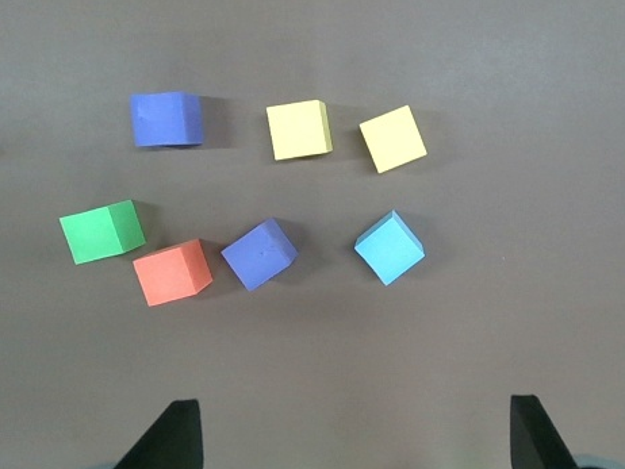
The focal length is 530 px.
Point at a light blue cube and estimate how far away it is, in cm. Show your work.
Location: (390, 246)
Opposite edges: (372, 226), (408, 270)
Span in the image = √((408 - 372)² + (270 - 226)²) = 57 px
Actual span ≈ 6.8 cm
Depth = focal length · actual span / span in the image = 530 · 6.8 / 57 = 63.2 cm
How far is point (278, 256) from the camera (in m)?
0.624
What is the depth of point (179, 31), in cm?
64.0
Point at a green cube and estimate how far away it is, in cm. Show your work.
Location: (104, 233)
Opposite edges: (96, 208), (109, 256)
Span in the image = √((109 - 96)² + (256 - 208)²) = 50 px
Actual span ≈ 5.9 cm
Depth = focal length · actual span / span in the image = 530 · 5.9 / 50 = 62.5 cm
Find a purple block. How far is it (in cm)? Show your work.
Location: (263, 253)
Opposite edges: (236, 272), (285, 237)
Span in the image = √((285 - 236)² + (272 - 237)²) = 60 px
Actual span ≈ 7.2 cm
Depth = focal length · actual span / span in the image = 530 · 7.2 / 60 = 63.6 cm
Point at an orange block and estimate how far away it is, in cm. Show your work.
Location: (173, 273)
Opposite edges: (166, 249), (182, 298)
Span in the image = √((182 - 166)² + (298 - 249)²) = 52 px
Actual span ≈ 6.2 cm
Depth = focal length · actual span / span in the image = 530 · 6.2 / 52 = 63.2 cm
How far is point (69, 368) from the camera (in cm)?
70.8
